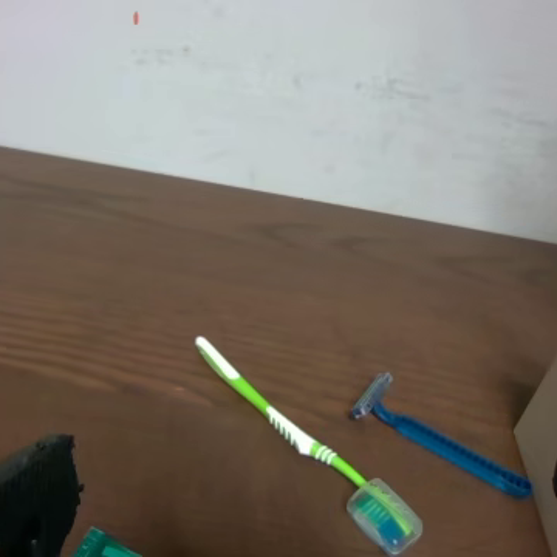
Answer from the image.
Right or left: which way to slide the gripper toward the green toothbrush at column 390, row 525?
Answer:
right
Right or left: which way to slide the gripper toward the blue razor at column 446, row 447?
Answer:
right
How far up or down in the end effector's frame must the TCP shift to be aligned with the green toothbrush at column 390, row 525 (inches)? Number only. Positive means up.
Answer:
-6
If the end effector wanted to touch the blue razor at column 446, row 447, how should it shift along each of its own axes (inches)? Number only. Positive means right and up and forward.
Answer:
(3, -6, 7)
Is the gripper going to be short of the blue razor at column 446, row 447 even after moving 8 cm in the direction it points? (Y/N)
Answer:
Y.
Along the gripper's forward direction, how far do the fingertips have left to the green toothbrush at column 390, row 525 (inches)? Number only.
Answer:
4
